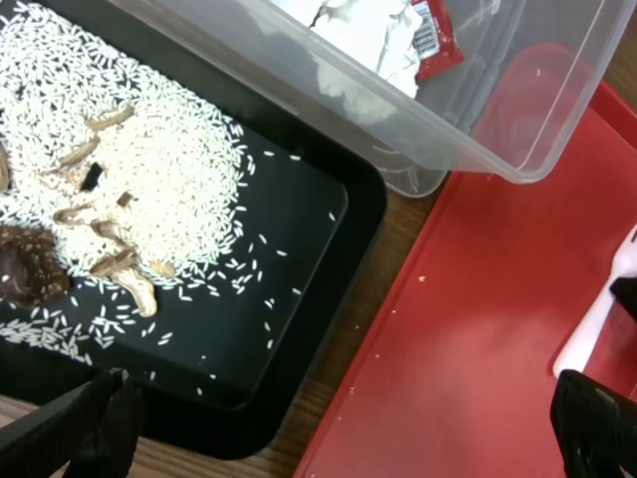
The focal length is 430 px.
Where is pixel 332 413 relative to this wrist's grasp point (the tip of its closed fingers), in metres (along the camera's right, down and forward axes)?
(0.004, 0.087, 0.202)

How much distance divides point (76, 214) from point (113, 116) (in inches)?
2.25

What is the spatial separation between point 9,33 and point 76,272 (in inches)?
4.99

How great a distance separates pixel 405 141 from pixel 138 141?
0.496ft

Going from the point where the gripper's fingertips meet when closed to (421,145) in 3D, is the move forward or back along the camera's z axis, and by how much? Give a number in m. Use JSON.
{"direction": "forward", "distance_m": 0.145}

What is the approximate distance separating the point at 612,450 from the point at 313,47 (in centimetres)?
16.5

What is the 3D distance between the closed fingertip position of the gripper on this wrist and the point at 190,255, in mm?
188

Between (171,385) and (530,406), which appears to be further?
(530,406)

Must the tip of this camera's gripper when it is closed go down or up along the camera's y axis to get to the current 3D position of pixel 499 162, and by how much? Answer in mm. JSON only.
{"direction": "up", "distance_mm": 70}

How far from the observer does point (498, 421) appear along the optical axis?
339 mm

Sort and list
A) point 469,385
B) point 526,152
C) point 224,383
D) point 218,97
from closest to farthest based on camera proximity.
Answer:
point 526,152 < point 218,97 < point 224,383 < point 469,385

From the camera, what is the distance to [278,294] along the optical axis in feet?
0.922

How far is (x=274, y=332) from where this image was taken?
0.283 meters

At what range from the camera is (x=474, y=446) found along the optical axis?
334mm

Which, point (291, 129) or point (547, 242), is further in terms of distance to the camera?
point (547, 242)

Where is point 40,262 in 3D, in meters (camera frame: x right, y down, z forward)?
(-0.143, 0.012, 0.230)

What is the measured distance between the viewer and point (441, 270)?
312mm

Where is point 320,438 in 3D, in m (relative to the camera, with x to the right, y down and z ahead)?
(0.002, 0.138, 0.297)

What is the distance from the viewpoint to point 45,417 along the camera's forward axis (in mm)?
73

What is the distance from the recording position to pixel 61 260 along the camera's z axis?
0.798 ft

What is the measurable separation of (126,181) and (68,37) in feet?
0.260

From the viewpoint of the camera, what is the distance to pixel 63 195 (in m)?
0.238

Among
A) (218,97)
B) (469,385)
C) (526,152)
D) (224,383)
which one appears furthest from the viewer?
(469,385)

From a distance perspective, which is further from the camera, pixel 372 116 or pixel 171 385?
pixel 171 385

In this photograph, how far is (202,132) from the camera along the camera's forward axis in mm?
258

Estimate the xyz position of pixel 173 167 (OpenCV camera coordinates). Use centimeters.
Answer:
(-8.3, -4.1, 25.4)

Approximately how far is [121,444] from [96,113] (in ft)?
0.665
